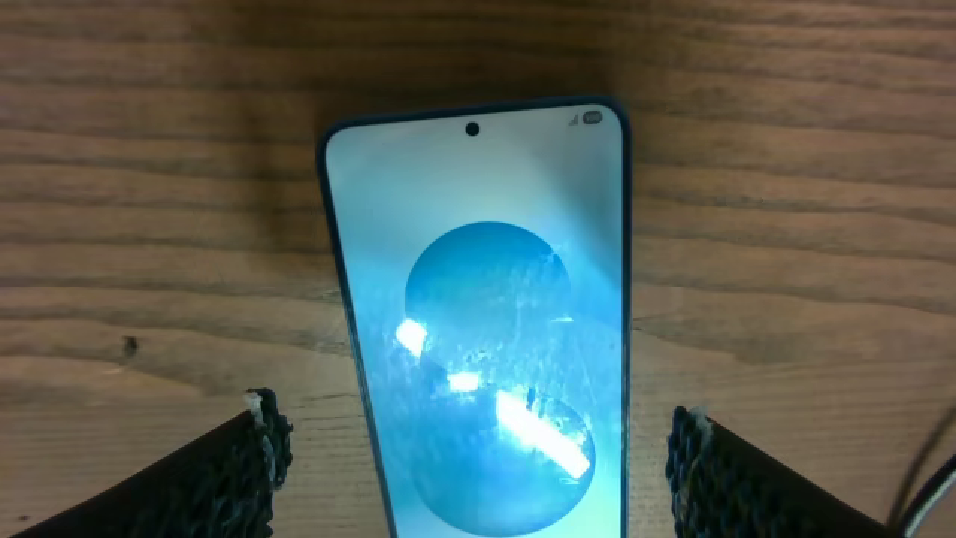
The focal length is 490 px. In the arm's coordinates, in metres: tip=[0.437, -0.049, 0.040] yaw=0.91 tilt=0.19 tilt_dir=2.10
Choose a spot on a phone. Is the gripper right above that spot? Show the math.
Phone: at (475, 195)
Going straight down, the gripper lands at: (467, 356)
Error right in the picture ≈ 0.002 m
Error up in the picture ≈ 0.043 m
Picture right, in the arm's axes = (cos(yaw), sin(yaw)) = (cos(0.91), sin(0.91)) = (0.614, 0.790)
Picture up, in the arm's axes = (-sin(yaw), cos(yaw)) = (-0.790, 0.614)
Move = error right × picture right + error up × picture up = 0.002 × (0.614, 0.790) + 0.043 × (-0.790, 0.614) = (-0.033, 0.028) m
New position = tip + move = (0.437, -0.049) + (-0.033, 0.028) = (0.404, -0.021) m
Distance to move = √((-0.033)² + 0.028²) = 0.043 m
Lined up (within 0.02 m)? 0.043 ≥ 0.02, so no
